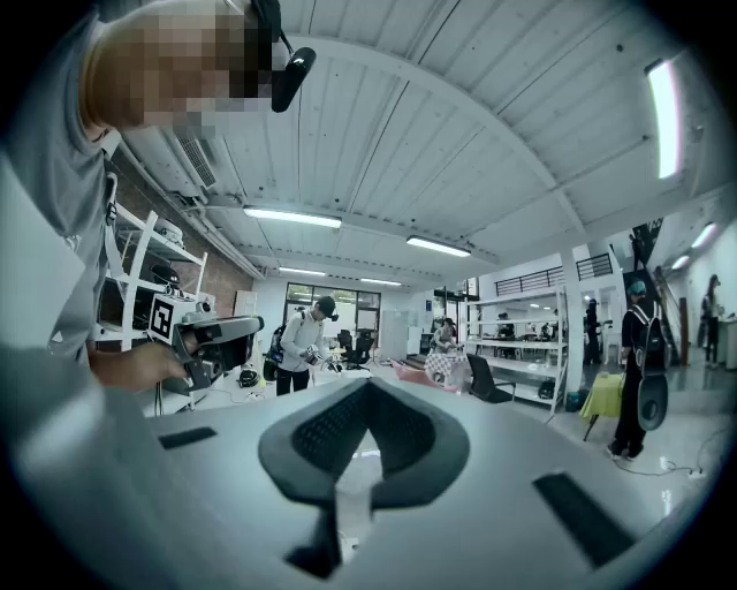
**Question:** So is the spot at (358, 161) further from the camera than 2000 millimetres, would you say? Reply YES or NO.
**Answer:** NO

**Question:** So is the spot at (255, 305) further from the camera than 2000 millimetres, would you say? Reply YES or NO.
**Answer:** YES

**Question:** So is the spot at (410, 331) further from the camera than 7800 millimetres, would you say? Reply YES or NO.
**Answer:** NO

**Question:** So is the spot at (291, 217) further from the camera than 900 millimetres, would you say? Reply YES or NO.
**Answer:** YES

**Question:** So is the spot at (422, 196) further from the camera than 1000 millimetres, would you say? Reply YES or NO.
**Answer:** YES

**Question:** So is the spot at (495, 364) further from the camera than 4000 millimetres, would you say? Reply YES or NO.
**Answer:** NO

